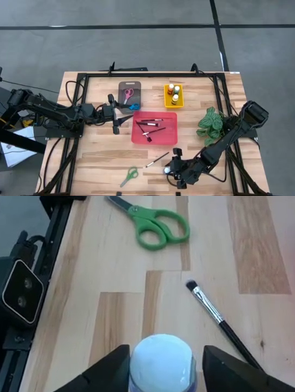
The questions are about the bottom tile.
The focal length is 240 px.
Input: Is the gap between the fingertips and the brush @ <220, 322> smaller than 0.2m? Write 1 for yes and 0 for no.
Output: 1
